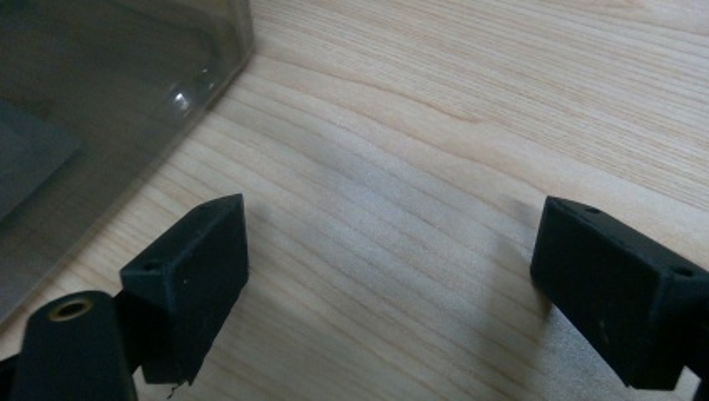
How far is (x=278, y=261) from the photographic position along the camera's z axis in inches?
4.04

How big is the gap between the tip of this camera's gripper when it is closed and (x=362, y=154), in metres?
0.023

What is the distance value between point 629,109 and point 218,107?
146 mm

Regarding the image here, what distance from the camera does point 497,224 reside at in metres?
0.107

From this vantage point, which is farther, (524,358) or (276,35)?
(276,35)

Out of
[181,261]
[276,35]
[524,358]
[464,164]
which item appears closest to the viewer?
[181,261]

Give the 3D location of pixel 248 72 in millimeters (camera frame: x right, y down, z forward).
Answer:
(-40, -48, 137)

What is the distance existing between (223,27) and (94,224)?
9.1 centimetres

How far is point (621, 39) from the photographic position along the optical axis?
14.5 cm

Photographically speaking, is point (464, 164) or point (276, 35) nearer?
point (464, 164)

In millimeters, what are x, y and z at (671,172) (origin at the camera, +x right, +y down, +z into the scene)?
(102, -9, 115)

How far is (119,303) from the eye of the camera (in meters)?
0.061

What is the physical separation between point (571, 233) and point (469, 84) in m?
0.075

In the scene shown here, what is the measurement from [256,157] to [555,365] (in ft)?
0.338

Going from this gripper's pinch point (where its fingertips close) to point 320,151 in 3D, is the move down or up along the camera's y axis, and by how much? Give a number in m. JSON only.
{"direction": "up", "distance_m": 0.023}

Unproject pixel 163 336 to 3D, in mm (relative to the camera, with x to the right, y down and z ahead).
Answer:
(-32, 23, 61)

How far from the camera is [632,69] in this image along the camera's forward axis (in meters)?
0.137

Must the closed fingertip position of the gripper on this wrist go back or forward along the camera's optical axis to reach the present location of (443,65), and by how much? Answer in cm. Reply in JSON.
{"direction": "forward", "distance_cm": 2.6}

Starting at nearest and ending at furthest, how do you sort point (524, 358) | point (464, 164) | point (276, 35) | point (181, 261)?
1. point (181, 261)
2. point (524, 358)
3. point (464, 164)
4. point (276, 35)

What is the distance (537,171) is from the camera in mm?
116

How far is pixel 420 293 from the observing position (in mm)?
98

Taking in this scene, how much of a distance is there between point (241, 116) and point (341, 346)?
84mm

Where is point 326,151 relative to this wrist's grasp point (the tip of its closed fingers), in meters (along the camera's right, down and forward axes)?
(-0.018, -0.023, 0.008)

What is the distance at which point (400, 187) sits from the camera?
4.46 inches

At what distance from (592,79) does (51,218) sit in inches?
7.44

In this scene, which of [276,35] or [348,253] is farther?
[276,35]

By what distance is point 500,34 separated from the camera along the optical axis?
14.6 cm
